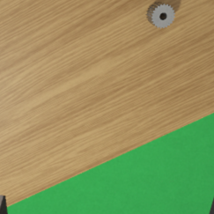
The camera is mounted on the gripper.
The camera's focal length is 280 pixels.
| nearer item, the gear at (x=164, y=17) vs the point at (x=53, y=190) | The gear at (x=164, y=17). |
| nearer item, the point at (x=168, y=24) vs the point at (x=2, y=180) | The point at (x=168, y=24). |
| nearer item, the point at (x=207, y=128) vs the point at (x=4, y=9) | The point at (x=4, y=9). |
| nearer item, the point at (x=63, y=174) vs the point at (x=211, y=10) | The point at (x=211, y=10). |
